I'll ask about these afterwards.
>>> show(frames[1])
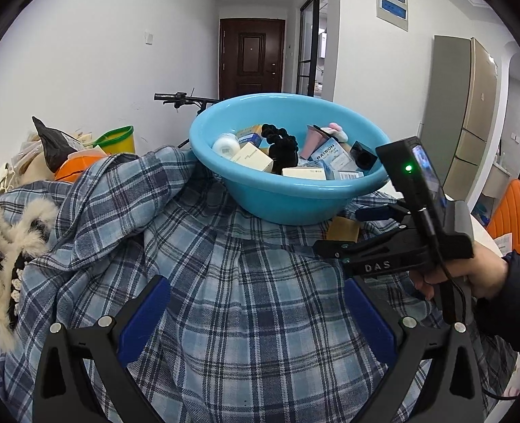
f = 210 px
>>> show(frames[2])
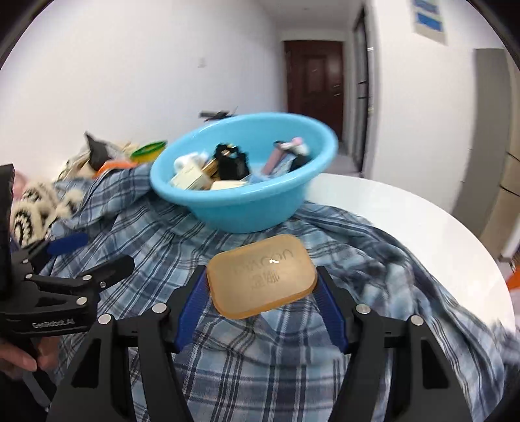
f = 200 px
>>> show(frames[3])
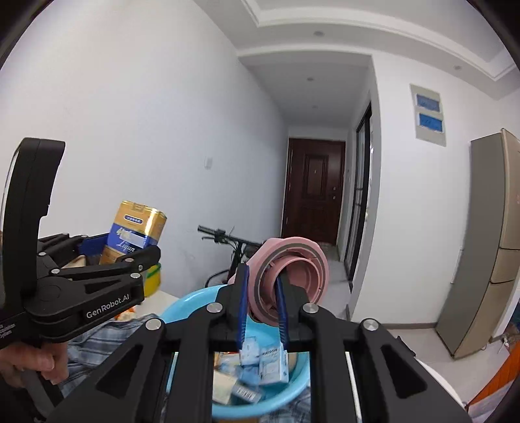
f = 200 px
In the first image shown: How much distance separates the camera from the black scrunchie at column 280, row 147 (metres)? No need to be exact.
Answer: I'd say 0.29 metres.
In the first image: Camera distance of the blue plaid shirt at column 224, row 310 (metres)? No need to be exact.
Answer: Close to 0.19 metres.
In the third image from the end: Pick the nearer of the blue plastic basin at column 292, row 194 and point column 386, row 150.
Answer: Point column 386, row 150 sits closer.
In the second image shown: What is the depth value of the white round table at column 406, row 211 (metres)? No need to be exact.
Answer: Around 0.35 metres.
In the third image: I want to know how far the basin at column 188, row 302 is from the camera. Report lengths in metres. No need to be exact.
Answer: Estimated at 0.39 metres.
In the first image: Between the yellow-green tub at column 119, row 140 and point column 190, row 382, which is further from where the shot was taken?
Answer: It would be the yellow-green tub at column 119, row 140.
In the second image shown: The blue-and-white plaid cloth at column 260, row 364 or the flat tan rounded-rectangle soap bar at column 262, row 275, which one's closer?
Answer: It looks like the flat tan rounded-rectangle soap bar is nearer.
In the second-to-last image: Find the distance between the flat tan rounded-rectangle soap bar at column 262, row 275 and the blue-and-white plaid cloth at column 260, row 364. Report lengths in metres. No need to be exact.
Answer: Looks like 0.11 metres.
